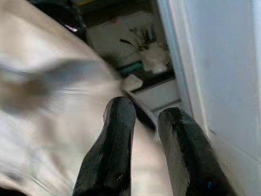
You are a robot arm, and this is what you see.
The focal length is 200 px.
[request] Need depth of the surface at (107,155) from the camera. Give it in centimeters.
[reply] 6.3 cm
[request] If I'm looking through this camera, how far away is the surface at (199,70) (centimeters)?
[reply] 30.3 cm
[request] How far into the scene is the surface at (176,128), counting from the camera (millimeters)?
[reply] 76 mm
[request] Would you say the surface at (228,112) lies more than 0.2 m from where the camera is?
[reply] yes
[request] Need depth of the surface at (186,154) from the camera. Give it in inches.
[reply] 2.6 in
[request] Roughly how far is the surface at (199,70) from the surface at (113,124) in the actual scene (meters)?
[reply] 0.257 m
